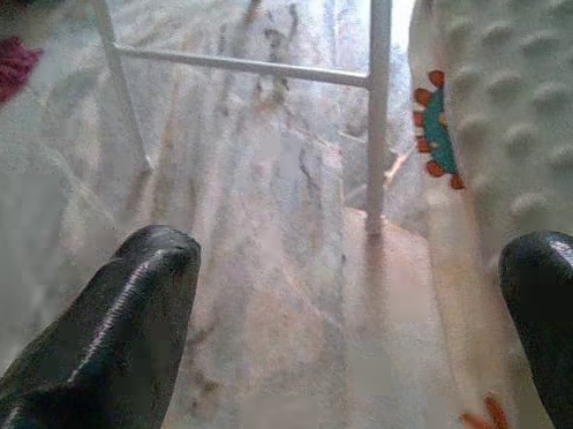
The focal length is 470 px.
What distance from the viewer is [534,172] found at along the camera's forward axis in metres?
0.114

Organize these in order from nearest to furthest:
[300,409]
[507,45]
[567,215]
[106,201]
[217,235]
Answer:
[567,215], [507,45], [300,409], [217,235], [106,201]

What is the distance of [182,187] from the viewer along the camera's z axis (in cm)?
73.5

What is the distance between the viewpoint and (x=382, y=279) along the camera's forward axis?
539mm

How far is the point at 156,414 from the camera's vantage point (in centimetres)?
8.1

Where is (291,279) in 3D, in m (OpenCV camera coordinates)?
(0.007, 0.081, 0.583)

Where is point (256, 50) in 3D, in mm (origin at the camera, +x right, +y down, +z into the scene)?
(-51, -286, 836)

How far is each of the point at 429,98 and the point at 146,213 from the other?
627 millimetres

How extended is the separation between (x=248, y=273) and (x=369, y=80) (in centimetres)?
28.3

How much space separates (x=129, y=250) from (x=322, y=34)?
30.90 inches

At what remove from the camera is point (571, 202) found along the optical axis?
10.5 cm

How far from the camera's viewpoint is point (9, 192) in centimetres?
87.9

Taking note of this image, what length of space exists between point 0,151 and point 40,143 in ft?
0.319

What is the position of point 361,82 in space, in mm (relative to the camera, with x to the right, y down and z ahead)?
(81, -142, 508)

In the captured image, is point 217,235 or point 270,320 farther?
point 217,235

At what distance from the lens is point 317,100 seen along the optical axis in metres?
0.732

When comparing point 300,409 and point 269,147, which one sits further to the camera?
point 269,147

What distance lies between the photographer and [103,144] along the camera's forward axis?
0.852m

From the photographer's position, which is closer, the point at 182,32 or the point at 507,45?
the point at 507,45

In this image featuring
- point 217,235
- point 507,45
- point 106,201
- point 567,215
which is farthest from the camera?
point 106,201

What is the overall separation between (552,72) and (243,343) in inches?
19.37

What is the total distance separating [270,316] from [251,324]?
0.025m

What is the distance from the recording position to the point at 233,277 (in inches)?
24.29
